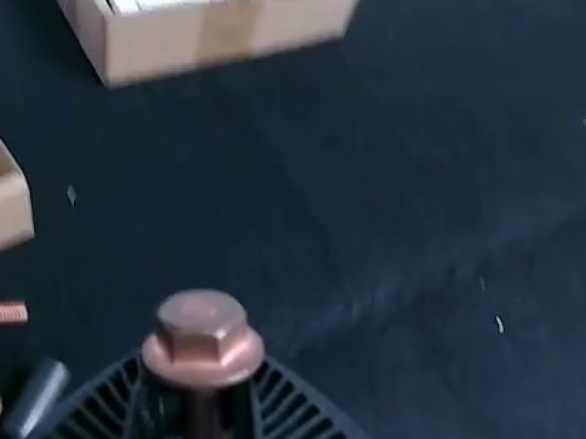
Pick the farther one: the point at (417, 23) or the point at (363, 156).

point at (417, 23)

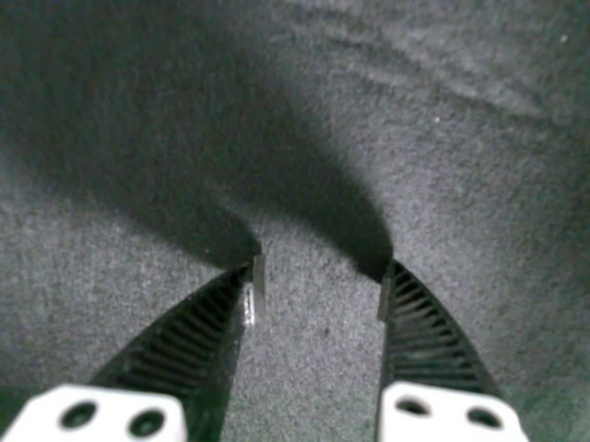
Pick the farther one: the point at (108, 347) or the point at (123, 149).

point at (108, 347)

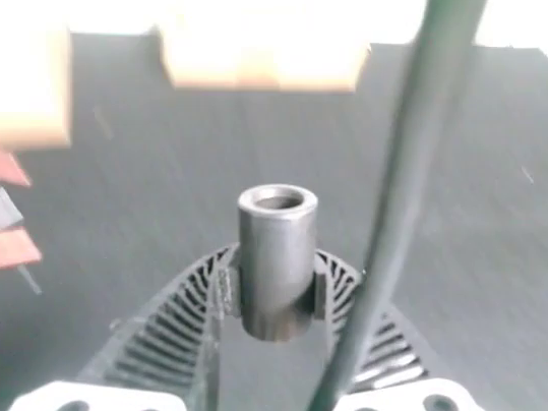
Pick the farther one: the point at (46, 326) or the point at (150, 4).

point at (150, 4)

